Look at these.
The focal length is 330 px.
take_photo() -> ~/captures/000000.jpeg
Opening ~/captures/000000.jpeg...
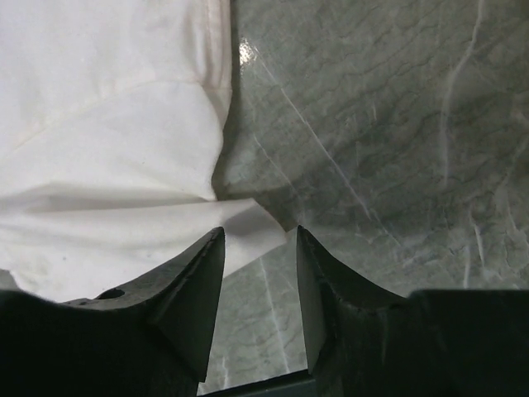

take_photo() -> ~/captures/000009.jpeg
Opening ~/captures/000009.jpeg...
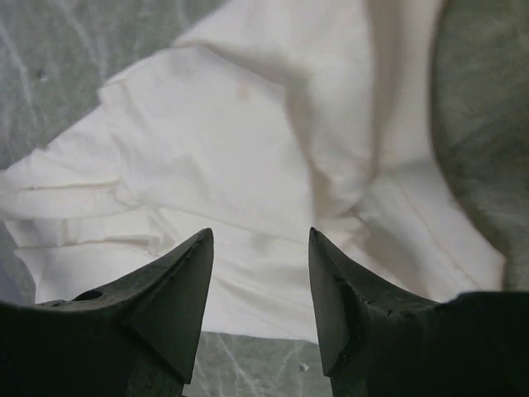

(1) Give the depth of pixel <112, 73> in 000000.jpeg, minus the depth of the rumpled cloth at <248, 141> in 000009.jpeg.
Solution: -71 millimetres
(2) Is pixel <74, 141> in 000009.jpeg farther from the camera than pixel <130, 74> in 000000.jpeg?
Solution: yes
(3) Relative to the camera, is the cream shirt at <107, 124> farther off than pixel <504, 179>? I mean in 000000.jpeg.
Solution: yes
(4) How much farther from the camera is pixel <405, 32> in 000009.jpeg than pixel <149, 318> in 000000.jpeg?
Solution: 88 millimetres
